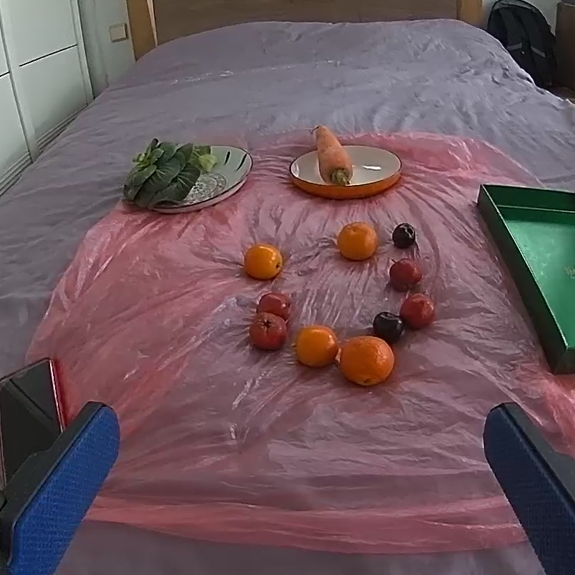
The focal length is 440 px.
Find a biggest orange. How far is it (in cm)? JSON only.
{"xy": [367, 357], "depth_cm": 34.9}
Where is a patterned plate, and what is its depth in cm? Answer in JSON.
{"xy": [238, 168], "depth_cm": 69.1}
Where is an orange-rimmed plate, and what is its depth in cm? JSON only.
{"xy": [375, 165], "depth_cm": 66.0}
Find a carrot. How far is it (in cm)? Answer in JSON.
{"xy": [336, 168], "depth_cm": 59.8}
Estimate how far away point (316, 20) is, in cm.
159.9
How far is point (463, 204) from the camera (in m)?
0.544
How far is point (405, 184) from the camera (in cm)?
61.0
